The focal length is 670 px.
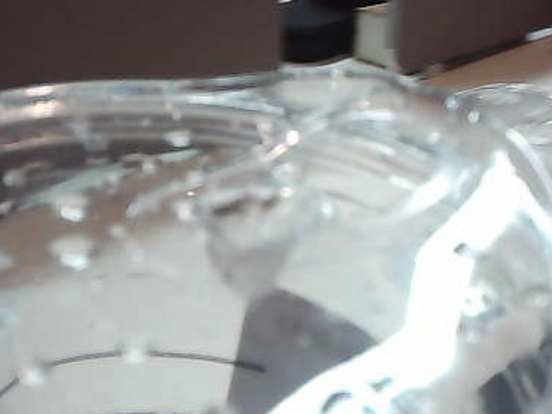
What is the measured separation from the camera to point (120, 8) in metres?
0.59

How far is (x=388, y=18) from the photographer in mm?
904

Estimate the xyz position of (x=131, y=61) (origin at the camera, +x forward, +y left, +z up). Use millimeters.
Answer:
(615, 129, 129)

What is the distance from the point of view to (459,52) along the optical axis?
0.98 m

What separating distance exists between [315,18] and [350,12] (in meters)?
0.05

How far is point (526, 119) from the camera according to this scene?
43.5 centimetres

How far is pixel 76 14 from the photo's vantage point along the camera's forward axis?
0.56m

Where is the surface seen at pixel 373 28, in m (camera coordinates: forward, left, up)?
(0.966, -0.135, 0.247)

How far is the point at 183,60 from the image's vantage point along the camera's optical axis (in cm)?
65.4

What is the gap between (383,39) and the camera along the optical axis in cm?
94.5

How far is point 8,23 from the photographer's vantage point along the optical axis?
527 millimetres

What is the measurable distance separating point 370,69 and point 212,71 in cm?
35.2

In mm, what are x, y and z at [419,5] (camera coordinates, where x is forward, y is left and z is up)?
(893, -183, 257)

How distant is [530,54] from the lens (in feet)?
3.47
